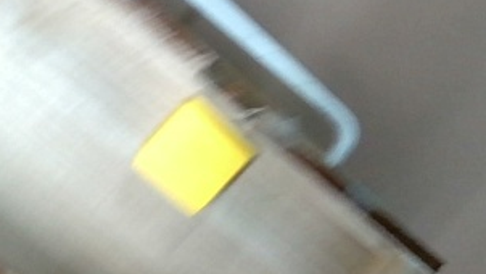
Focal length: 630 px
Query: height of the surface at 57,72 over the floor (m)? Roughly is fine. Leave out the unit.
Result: 0.12
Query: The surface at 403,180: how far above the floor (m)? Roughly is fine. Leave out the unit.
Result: 0.00
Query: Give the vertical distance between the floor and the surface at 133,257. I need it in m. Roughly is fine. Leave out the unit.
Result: 0.12
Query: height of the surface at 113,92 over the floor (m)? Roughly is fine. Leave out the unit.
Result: 0.11
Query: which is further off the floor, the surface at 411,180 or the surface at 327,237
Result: surface at 327,237
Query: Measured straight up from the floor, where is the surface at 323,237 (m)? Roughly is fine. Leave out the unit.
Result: 0.12
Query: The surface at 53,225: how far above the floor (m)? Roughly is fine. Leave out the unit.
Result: 0.12
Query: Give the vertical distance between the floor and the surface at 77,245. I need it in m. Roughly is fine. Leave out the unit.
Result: 0.12
